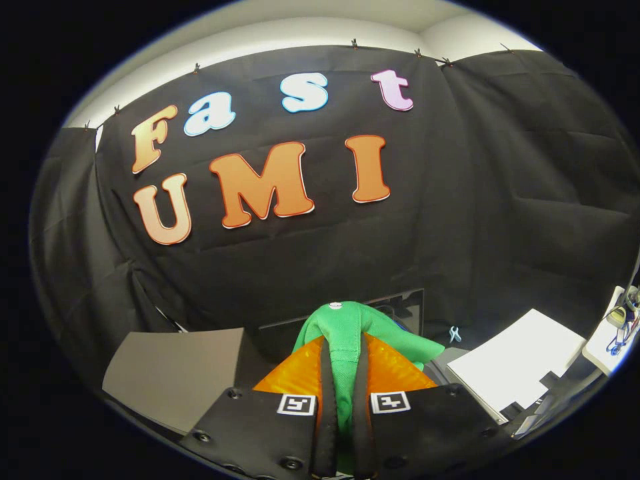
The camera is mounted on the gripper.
(1) Which one's further back, the point at (200,231) or the point at (413,378)?
Solution: point at (200,231)
(2) Any idea how far the point at (278,304) is from the point at (478,301), in millimeters? A rough figure will do. Leave out the unit.
Solution: 1154
(3) If I'm looking through this camera, how far away is the point at (278,304), in millimeters? A rough figure will do. Leave out the unit.
Solution: 935
(4) At what distance from the camera does the point at (301,91) appear, in millimeters? A rough figure will do. Leave out the unit.
Solution: 693
(5) Which one is closer to the lens, the point at (478,301) or the point at (507,301), in this image?
Solution: point at (507,301)
(6) Depth reading at the point at (197,225), in millimeters? A rough figure will do. Leave out the unit.
Solution: 788
(7) how far the point at (197,225) from the point at (200,231)
Measure in millimeters. A rough figure will do. Leave out the unit.
Solution: 31
